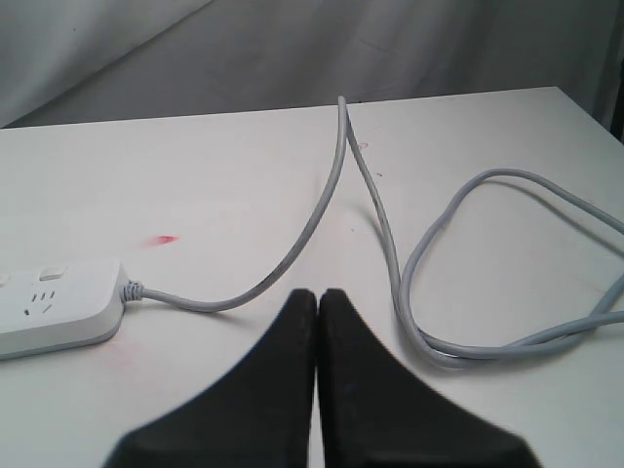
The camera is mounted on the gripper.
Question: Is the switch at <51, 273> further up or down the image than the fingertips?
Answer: The switch at <51, 273> is further up in the image.

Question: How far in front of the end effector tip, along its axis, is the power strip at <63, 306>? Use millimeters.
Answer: The fingertips would draw level with the power strip at <63, 306> after a forward move of 197 millimeters.

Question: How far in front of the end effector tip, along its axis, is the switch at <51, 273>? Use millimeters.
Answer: The fingertips would draw level with the switch at <51, 273> after a forward move of 232 millimeters.

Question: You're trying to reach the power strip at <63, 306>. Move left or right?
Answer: Relative to the end effector, the power strip at <63, 306> falls on the left.

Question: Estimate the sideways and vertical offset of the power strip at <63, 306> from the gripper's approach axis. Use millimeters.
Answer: The sideways and vertical offset from the gripper's axis to the power strip at <63, 306> is 172 millimeters left and 106 millimeters down.

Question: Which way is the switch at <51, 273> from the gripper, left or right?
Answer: In the photo, the switch at <51, 273> is found to the left of the gripper.

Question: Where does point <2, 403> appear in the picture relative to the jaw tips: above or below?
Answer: Point <2, 403> appears below the jaw tips in the picture.

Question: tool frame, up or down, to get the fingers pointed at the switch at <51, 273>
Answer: For pointing at the switch at <51, 273>, the required vertical shift in the gripper's own frame is down.

